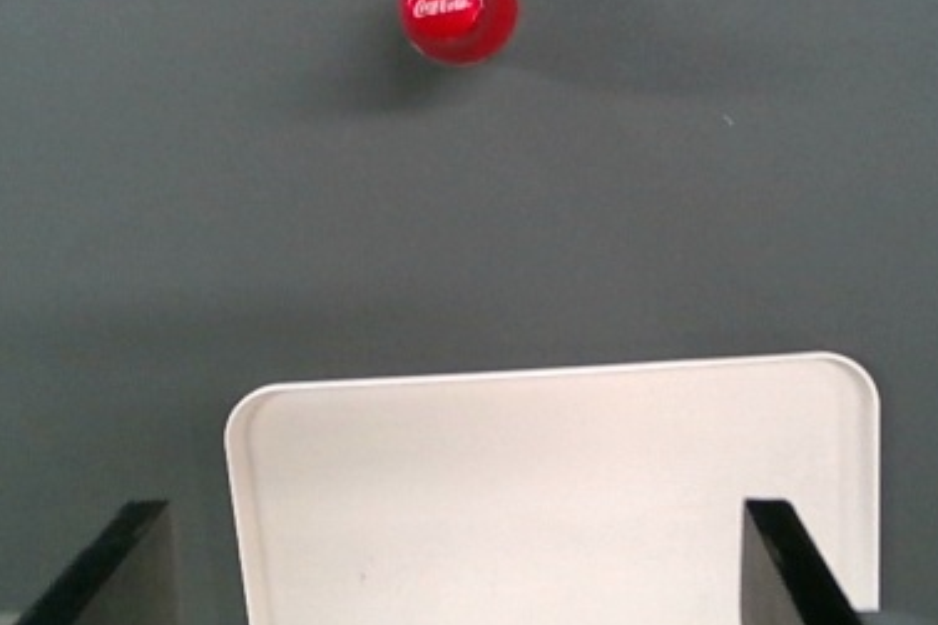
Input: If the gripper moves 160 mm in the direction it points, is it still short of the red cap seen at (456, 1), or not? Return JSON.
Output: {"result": true}
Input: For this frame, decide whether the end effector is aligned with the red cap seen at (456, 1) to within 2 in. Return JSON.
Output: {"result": false}
